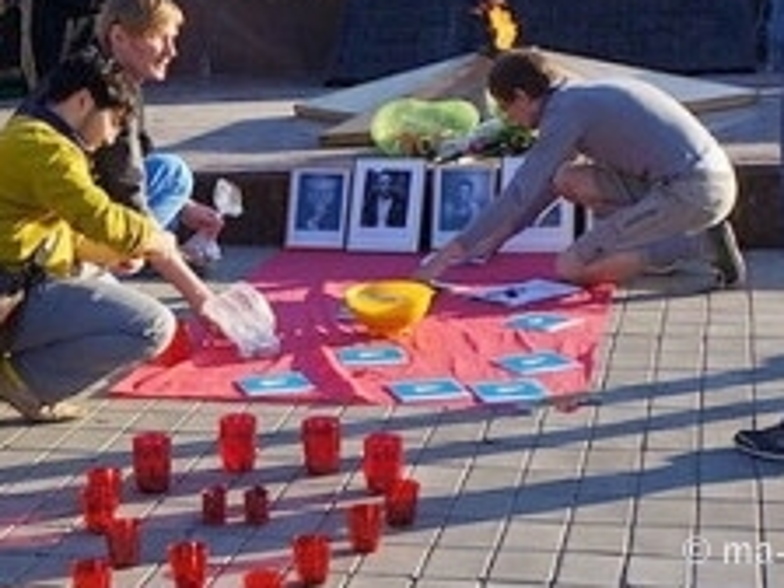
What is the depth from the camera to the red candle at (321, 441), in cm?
381.8
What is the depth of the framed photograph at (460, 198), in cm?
619.1
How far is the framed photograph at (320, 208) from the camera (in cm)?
644.1
